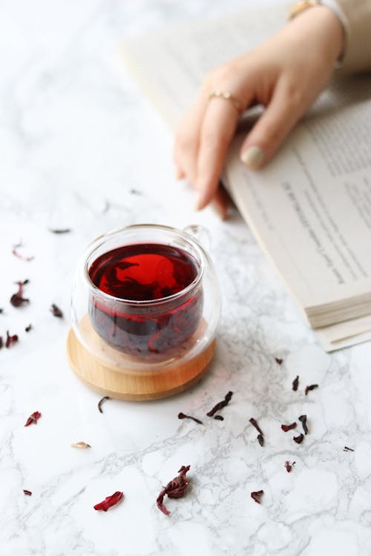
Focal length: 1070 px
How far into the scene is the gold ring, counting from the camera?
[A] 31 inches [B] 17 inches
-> A
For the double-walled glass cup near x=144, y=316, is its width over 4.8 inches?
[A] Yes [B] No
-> B
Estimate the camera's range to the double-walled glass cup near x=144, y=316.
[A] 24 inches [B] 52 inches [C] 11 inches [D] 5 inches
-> A
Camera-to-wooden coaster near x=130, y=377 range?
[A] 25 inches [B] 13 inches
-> A
